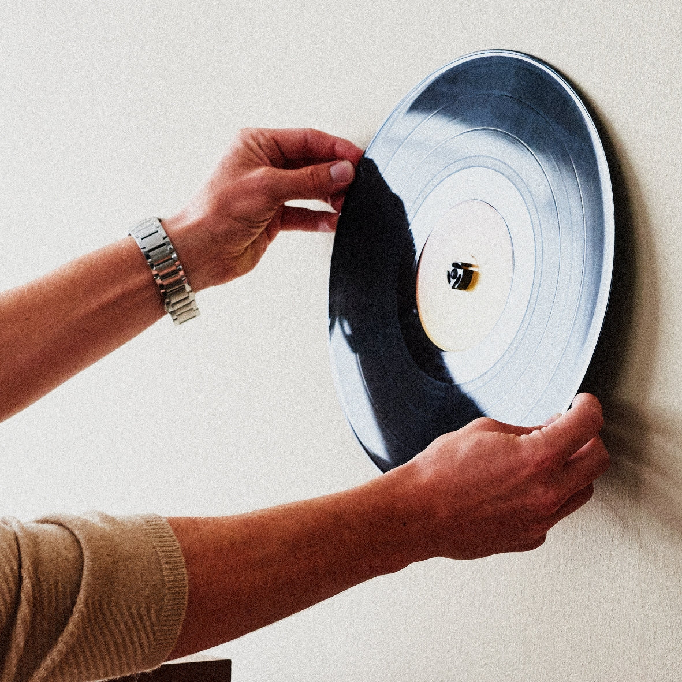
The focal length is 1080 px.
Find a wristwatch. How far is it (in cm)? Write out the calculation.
Pixel: (166, 269)
Opposite edges: (142, 220), (189, 319)
Size in pixels = sqrt((189 - 142)^2 + (319 - 220)^2) = 110 px
Actual size ≈ 8.0 cm
Depth = focal length * actual size / size in pixels = 1080 * 8.0 / 110 = 78.5 cm
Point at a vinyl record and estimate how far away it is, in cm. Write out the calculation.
Pixel: (469, 255)
Opposite edges: (407, 459), (530, 57)
Size in pixels = sqrt((530 - 407)^2 + (459 - 57)^2) = 420 px
Actual size ≈ 26.7 cm
Depth = focal length * actual size / size in pixels = 1080 * 26.7 / 420 = 68.7 cm
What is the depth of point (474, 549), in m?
0.610
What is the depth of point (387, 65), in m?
0.777
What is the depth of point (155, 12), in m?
0.992
